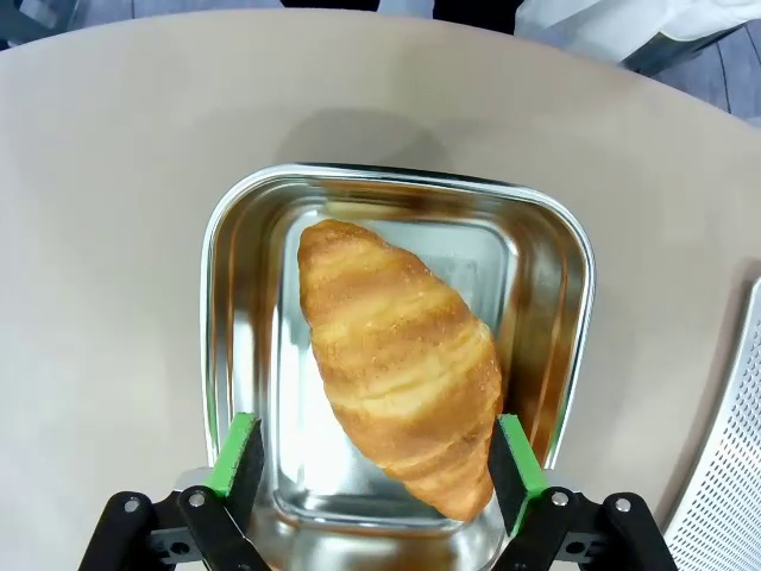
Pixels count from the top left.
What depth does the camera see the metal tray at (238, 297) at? Its depth is about 0.153 m.
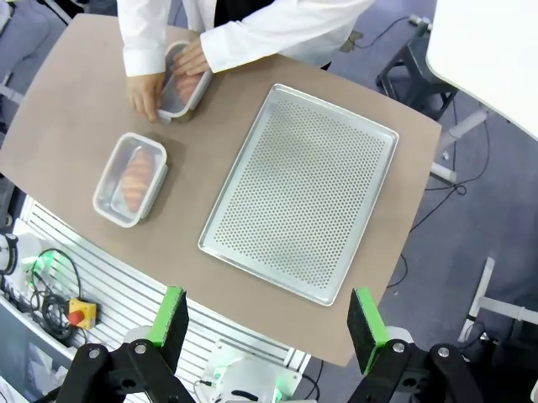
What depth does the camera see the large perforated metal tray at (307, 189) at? Its depth is about 0.637 m.
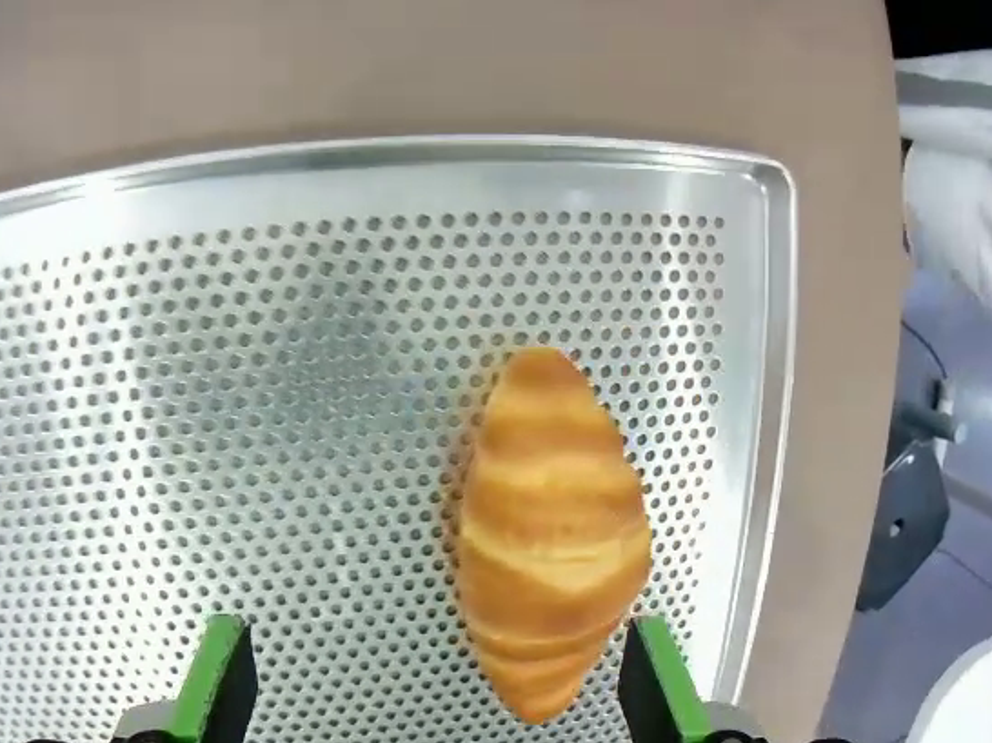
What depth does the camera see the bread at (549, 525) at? Its depth is about 0.203 m.
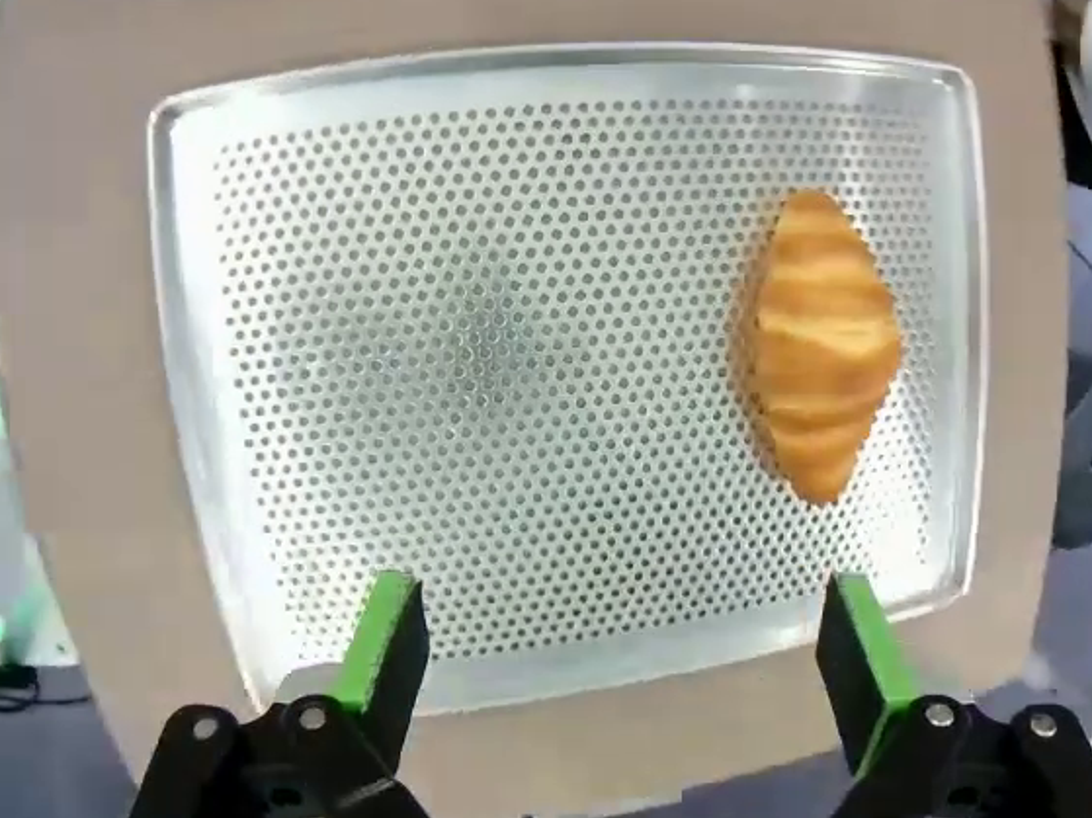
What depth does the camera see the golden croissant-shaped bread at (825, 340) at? Its depth is about 0.293 m.
